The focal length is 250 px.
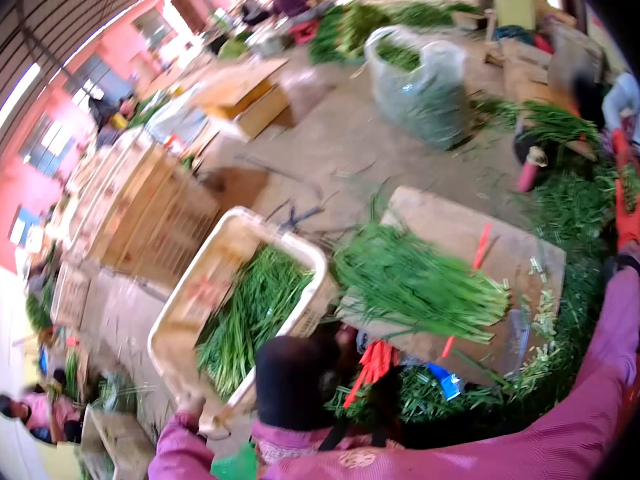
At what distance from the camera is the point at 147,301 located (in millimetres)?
1390

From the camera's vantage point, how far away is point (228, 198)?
4.670ft

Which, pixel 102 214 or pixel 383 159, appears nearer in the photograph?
pixel 102 214

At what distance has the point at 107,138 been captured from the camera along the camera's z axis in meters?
2.249

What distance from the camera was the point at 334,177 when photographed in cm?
127.3

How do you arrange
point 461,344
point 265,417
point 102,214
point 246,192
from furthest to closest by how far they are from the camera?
point 246,192 → point 102,214 → point 461,344 → point 265,417

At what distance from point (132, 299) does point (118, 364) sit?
54.2cm

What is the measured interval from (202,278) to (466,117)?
1427mm

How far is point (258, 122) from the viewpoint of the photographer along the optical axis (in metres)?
1.589

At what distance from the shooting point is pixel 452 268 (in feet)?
1.744

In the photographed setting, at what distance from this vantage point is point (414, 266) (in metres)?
0.560

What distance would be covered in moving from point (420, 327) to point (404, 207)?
13.48 inches

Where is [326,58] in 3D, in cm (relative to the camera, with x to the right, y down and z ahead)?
(10.3, -174.4, 189.1)

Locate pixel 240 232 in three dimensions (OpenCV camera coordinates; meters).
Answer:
(-0.303, -0.029, 0.902)

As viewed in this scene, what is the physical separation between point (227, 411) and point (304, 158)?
1308mm

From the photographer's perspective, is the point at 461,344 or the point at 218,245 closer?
the point at 461,344

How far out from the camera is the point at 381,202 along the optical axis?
1.078m

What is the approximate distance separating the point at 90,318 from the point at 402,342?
254.4cm

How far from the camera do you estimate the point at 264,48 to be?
7.998 ft

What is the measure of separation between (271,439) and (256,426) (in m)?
0.056

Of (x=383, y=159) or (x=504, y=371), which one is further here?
(x=383, y=159)

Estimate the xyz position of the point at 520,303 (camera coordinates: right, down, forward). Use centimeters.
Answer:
(53.4, 16.2, 47.0)

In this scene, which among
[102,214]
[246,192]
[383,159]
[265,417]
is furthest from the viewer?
[246,192]
